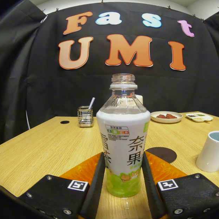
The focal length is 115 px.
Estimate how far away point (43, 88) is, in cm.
69.8
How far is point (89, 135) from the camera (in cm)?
39.9
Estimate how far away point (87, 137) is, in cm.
38.2
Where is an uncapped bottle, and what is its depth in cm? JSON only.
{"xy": [123, 140], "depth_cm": 10.0}
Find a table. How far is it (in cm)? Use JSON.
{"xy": [37, 149], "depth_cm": 23.9}
